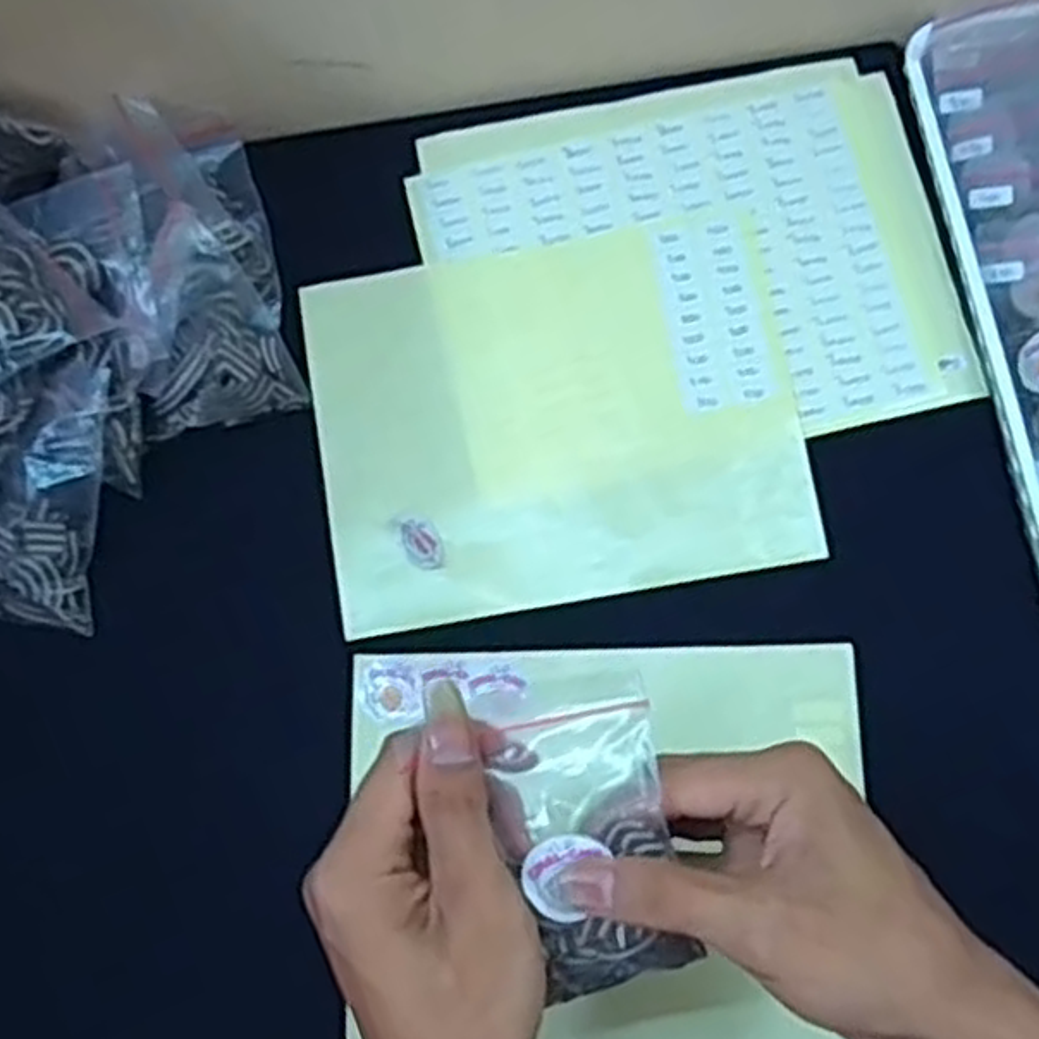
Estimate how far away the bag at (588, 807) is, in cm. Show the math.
Endpoints: (548, 678), (622, 984)
Physical span ≈ 9.8 cm
Span in pixels = √((622 − 548)² + (984 − 678)²) = 315 px
Focal length ≈ 1110 px
Distance from the camera = focal length × physical span / span in pixels = 1110 × 9.8 / 315 = 34.5 cm
